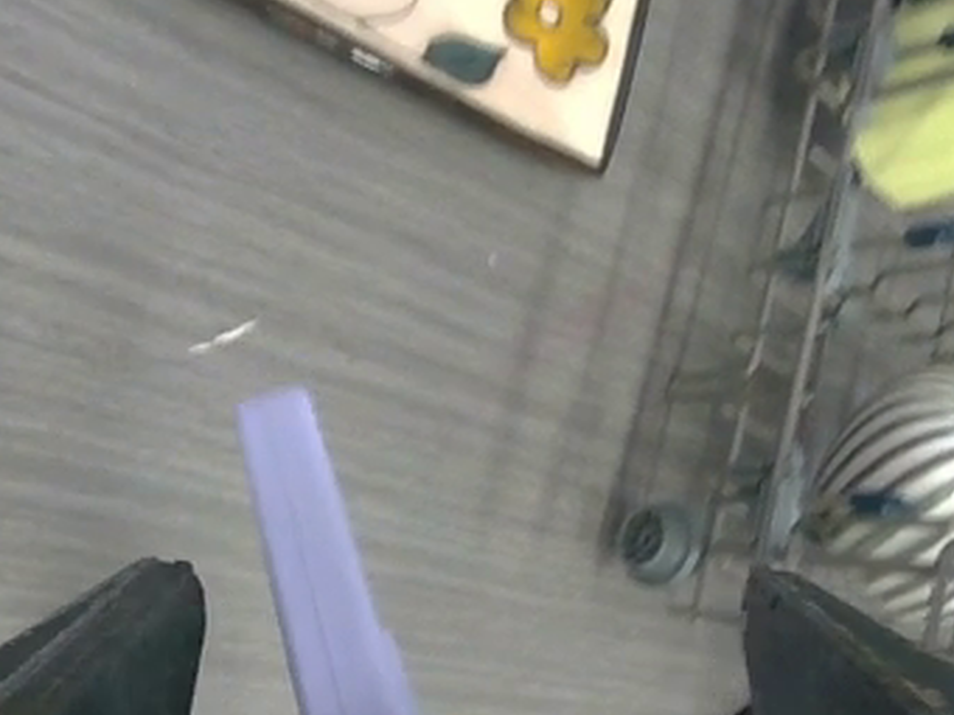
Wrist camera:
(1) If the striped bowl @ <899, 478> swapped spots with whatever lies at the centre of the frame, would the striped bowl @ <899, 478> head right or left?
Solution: Left
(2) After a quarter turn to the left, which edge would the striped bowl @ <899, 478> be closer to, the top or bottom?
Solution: Top
